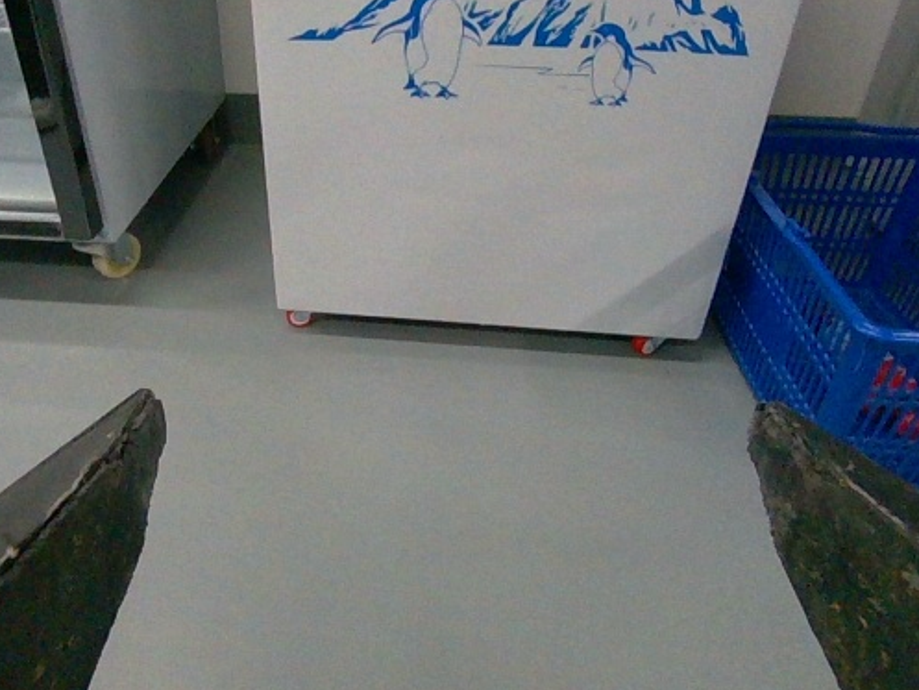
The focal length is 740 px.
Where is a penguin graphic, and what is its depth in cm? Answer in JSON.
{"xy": [609, 63], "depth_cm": 67.8}
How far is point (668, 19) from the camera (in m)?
0.65
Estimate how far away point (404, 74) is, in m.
0.70
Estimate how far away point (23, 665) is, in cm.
7.0
